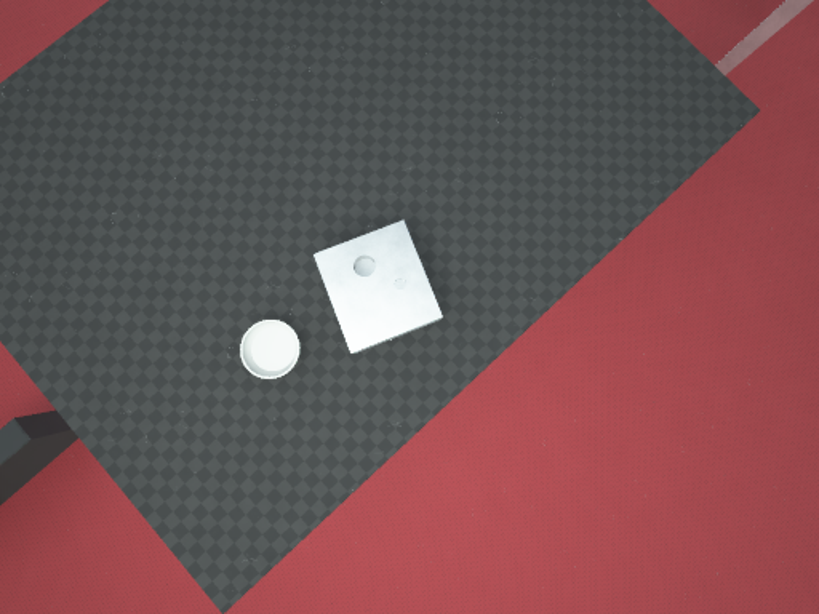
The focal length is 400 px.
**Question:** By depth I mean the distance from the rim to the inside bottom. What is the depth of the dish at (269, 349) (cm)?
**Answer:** 1.7

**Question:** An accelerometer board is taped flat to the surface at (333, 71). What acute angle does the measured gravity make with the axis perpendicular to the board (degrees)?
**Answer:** 0

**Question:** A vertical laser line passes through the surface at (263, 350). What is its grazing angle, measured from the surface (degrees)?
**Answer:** 90

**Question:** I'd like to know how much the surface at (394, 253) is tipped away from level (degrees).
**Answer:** 0

